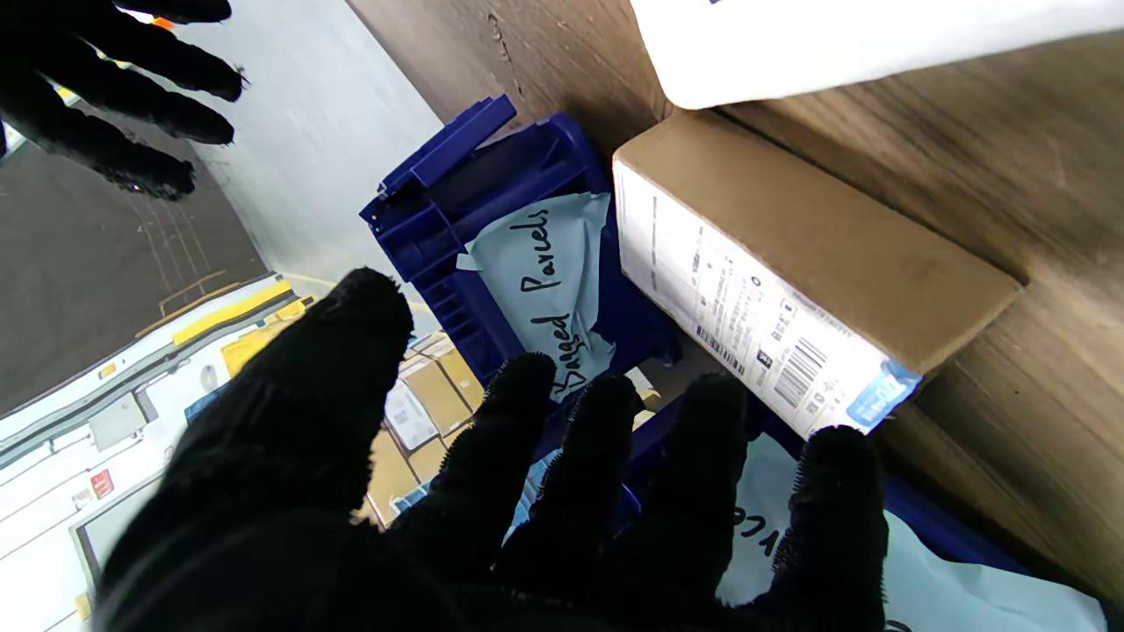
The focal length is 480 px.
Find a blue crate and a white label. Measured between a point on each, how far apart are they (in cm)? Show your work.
Blue crate: at (466, 181), depth ≈ 29.6 cm
White label: at (805, 362), depth ≈ 16.1 cm
Offset in the image plane ≈ 16.9 cm
Depth offset = 29.6 - 16.1 = 13.5 cm
Straight-line distance = sqrt(offset in the image plane^2 + depth offset^2) = sqrt(16.9^2 + 13.5^2) = 21.6 cm
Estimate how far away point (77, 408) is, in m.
0.55
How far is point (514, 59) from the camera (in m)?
0.33
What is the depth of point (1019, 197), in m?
0.12
